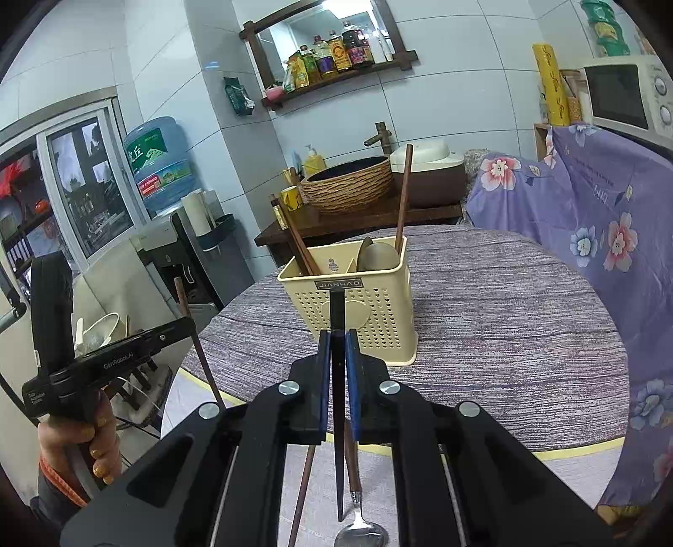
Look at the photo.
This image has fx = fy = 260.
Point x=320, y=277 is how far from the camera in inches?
Around 10 inches.

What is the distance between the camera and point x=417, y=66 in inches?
Around 33 inches.

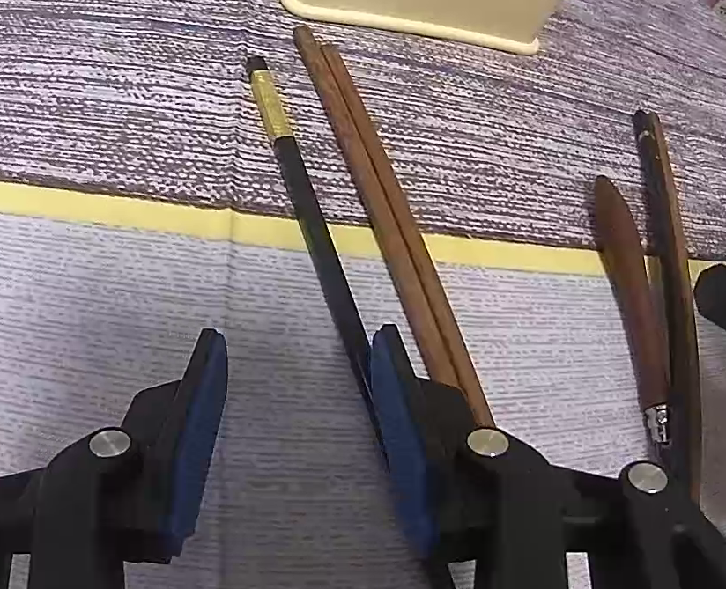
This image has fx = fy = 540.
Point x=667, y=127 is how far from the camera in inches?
Around 10 inches.

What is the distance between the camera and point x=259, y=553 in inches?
Around 5 inches.

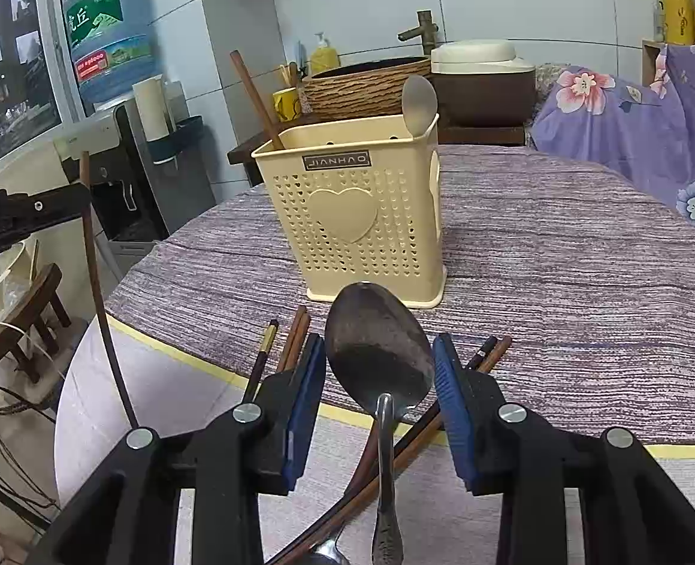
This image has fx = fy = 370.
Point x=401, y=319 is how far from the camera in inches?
Around 5 inches.

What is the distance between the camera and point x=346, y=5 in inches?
Around 39 inches.

